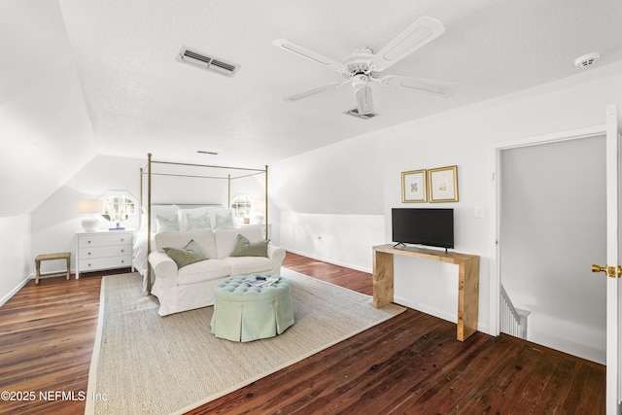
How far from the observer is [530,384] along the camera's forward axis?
2.06m

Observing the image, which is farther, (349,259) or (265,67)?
(349,259)

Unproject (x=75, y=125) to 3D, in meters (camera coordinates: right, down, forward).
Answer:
(-2.57, -0.89, 3.04)

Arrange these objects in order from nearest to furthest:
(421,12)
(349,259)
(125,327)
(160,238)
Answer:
(421,12), (125,327), (160,238), (349,259)

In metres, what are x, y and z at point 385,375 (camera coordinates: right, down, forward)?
(0.57, 1.30, 2.16)

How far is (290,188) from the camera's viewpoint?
6324 millimetres

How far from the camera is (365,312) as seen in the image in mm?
3348

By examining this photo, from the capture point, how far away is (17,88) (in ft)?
5.89

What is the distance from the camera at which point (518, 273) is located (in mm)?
4191

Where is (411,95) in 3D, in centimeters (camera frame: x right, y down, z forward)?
(95, -106, 264)

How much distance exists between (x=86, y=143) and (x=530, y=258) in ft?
21.4

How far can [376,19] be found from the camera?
1536 millimetres

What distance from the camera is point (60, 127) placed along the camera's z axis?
279 centimetres

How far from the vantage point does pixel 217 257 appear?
416 centimetres

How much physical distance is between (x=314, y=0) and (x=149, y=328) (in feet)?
10.5

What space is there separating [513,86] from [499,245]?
1.50m

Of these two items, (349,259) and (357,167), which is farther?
(349,259)

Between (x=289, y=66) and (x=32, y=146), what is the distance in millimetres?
2565

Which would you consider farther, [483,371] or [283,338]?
[283,338]

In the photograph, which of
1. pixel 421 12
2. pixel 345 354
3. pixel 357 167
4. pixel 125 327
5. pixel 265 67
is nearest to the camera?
pixel 421 12

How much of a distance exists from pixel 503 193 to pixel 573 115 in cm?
179

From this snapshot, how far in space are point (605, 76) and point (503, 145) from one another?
795 mm

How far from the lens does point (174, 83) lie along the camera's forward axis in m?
2.31
